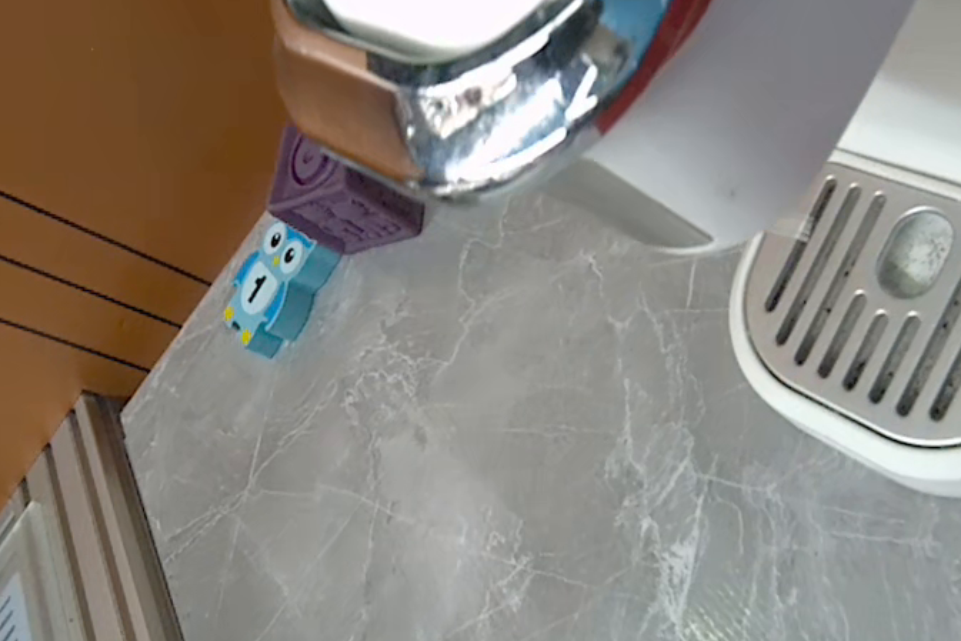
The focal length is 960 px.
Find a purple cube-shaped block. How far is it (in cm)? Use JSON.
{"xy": [343, 206], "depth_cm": 46.5}
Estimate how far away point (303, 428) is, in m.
0.489
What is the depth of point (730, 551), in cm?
32.7
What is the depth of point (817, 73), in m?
0.163
